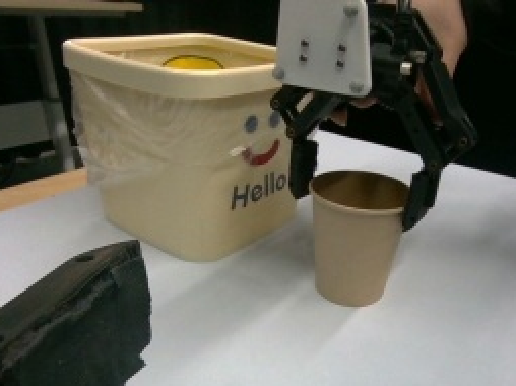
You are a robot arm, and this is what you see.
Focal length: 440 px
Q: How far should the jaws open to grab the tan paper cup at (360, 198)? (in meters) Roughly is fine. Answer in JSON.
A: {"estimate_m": 0.06}
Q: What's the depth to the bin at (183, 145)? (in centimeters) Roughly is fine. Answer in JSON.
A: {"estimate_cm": 31}
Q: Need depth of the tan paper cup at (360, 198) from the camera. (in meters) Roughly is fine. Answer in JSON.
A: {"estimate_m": 0.34}
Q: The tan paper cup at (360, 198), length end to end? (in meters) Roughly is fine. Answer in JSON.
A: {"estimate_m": 0.10}
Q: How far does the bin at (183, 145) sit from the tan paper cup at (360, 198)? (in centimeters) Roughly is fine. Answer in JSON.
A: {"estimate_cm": 14}
